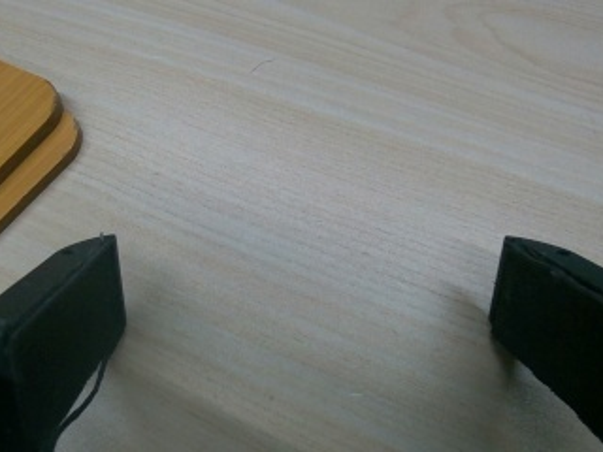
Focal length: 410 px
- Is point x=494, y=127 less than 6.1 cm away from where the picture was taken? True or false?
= False.
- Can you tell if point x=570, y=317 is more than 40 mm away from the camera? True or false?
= True.
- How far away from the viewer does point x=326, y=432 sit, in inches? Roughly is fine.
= 3
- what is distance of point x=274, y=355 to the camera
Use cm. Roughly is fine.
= 9
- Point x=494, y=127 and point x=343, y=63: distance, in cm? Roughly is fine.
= 5
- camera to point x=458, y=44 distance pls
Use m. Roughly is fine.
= 0.15
